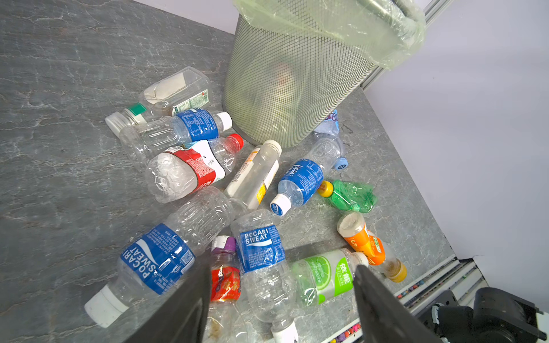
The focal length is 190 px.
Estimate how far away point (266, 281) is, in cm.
25.1
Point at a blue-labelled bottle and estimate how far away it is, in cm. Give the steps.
Position in the image: (300, 182)
Edges: (291, 166), (318, 188)
Span in the image = √((318 − 291)² + (188 − 166)²) = 35 px
Real span ≈ 6.2 cm
Distance from the camera = focal length × real span / span in the image = 190 × 6.2 / 35 = 33.7 cm
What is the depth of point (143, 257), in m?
0.198
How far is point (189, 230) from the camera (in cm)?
22.8
